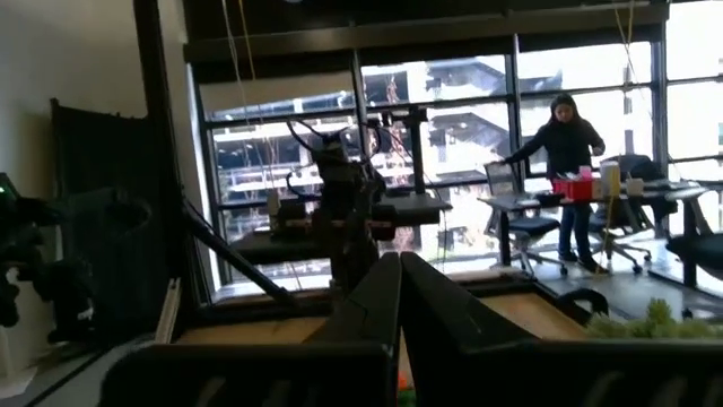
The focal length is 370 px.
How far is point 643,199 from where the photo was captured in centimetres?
251.1

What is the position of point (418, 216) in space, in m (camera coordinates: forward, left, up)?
(1.225, -0.171, -0.039)

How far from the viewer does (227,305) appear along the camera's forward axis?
2.623 ft

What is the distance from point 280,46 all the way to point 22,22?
1.724 m

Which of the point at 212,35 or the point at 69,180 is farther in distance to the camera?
the point at 212,35

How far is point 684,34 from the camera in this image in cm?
346.9

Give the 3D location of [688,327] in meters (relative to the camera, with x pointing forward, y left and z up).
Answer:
(0.305, -0.270, -0.103)

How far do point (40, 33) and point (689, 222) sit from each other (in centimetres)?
410.5

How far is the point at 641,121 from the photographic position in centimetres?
356.4

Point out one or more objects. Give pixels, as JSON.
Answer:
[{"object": "person", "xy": [565, 170]}]

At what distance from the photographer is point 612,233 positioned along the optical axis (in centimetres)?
331.6

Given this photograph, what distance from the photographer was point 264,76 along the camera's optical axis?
3.329 m

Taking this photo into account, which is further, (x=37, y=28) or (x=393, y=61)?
(x=393, y=61)

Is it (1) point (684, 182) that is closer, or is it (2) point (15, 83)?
(2) point (15, 83)

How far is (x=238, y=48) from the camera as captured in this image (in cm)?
323.8

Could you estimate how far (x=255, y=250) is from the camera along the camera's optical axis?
1.150m

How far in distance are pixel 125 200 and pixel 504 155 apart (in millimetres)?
3321

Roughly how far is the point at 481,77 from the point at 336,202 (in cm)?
332.6
